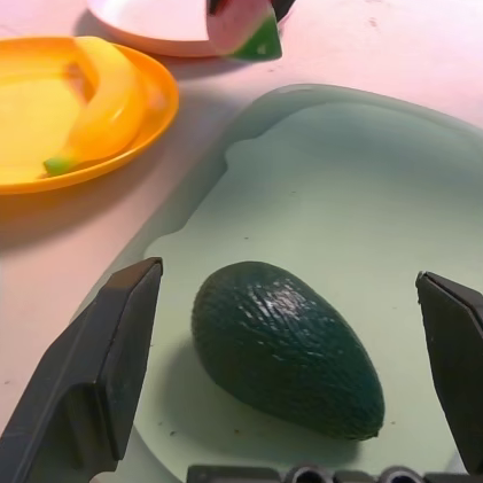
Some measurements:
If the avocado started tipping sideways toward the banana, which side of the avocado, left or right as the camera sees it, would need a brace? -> left
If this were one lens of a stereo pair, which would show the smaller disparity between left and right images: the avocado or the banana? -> the banana
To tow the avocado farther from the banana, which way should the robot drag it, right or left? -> right
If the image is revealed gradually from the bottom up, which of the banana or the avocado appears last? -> the banana
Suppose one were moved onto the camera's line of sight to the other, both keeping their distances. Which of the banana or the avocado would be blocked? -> the banana
